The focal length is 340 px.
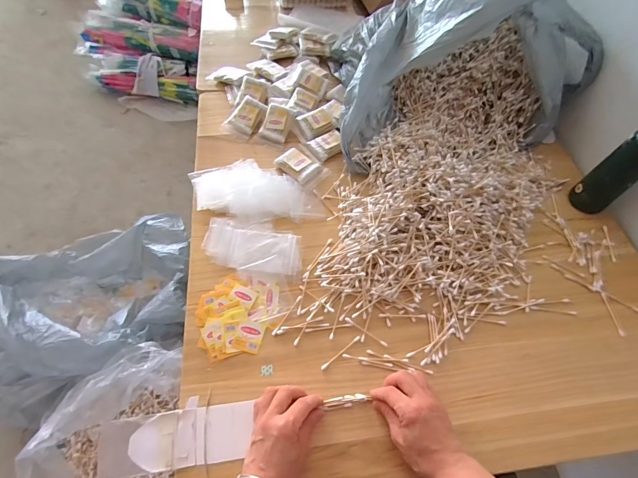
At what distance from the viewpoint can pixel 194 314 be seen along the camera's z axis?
495mm

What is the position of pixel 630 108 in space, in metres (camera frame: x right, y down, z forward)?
(0.514, -0.215, 0.570)

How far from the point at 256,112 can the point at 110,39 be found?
1195 mm

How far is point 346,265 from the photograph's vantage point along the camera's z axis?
528 mm

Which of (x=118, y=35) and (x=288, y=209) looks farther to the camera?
(x=118, y=35)

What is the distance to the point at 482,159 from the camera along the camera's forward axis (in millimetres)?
652

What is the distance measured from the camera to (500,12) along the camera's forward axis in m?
0.623

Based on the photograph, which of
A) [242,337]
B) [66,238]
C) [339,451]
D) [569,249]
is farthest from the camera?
[66,238]

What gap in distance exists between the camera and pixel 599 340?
49.0 cm

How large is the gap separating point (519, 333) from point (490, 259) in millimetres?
117

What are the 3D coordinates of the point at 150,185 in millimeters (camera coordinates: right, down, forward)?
(-603, -191, 1235)

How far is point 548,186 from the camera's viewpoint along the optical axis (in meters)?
0.629

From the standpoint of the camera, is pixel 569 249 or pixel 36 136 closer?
pixel 569 249

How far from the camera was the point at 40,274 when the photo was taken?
990 millimetres

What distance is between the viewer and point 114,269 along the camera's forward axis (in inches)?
39.54

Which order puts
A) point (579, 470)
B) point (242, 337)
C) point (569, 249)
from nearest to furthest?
point (242, 337)
point (569, 249)
point (579, 470)

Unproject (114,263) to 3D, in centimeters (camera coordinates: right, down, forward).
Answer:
(-58.6, 7.2, 99.0)

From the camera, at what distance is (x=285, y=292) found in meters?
0.518

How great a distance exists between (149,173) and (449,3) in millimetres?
1075

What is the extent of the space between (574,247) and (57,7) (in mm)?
2345

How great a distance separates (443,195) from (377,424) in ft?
1.178

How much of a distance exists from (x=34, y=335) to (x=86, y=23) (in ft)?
4.433

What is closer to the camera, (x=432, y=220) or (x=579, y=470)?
(x=432, y=220)
